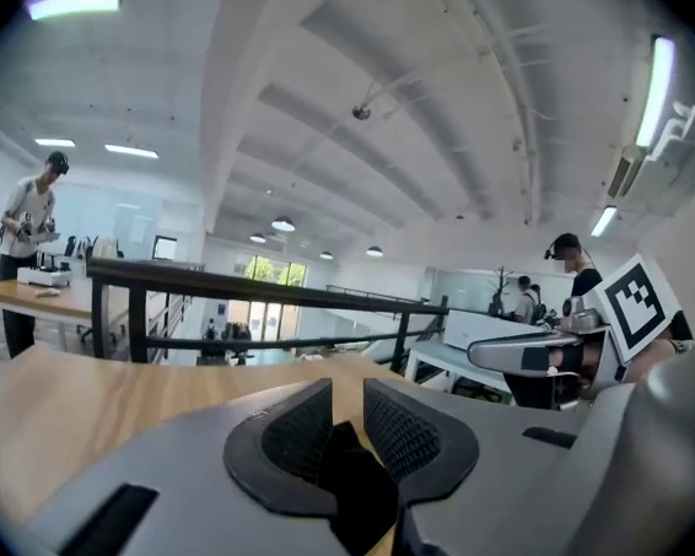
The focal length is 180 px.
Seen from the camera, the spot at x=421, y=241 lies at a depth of 5.75m.
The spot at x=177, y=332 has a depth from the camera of 1.81m.
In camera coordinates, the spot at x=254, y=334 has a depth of 6.23m.
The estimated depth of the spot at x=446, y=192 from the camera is 4.04m.
